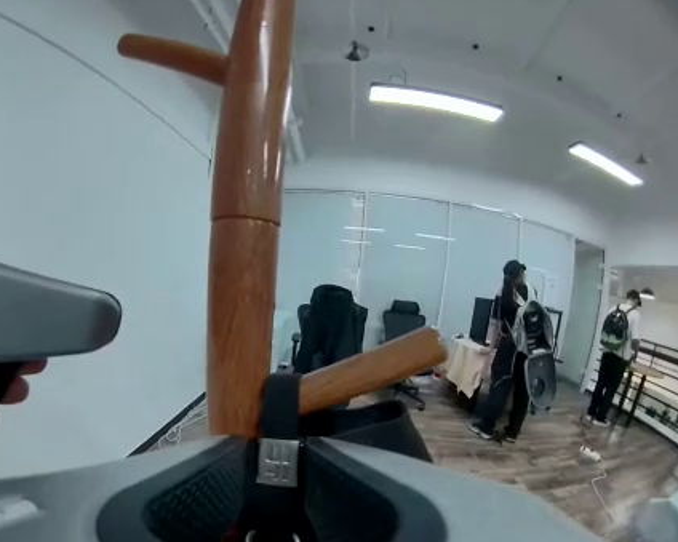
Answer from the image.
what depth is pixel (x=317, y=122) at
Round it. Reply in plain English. Somewhere near 3.0 meters.
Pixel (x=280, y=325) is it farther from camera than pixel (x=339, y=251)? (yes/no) no
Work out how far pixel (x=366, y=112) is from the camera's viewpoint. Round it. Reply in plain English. It's roughly 3.0 meters from the lens.
